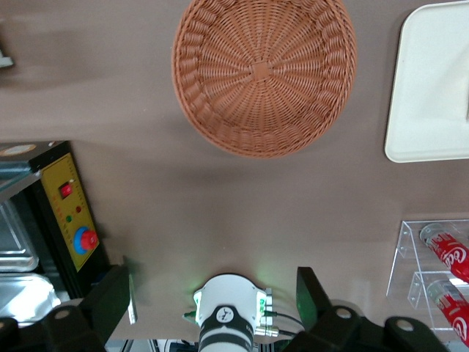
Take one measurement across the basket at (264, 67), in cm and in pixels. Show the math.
True size ≈ 29.0 cm
Edge pixels: (173, 78), (353, 78)
Size in pixels = 353 − 173 = 180 px
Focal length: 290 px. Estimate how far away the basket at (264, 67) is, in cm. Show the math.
Depth = focal length × true size ÷ size in pixels = 290 × 29.0 ÷ 180 = 46.7 cm
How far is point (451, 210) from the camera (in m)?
0.60
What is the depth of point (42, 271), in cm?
60.9
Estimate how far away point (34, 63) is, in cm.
52.2
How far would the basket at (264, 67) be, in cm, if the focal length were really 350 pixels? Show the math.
Depth = focal length × true size ÷ size in pixels = 350 × 29.0 ÷ 180 = 56.4 cm
